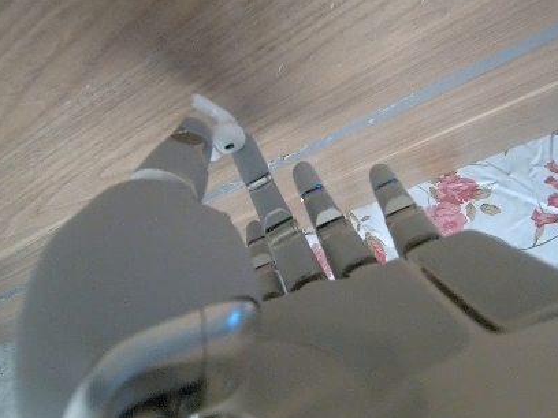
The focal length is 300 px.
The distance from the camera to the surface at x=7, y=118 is 152 mm.
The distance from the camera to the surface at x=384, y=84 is 220 mm.
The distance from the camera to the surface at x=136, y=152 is 208 mm.
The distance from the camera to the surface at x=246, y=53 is 160 mm.
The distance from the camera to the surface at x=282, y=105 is 208 mm.
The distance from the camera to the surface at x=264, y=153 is 260 mm.
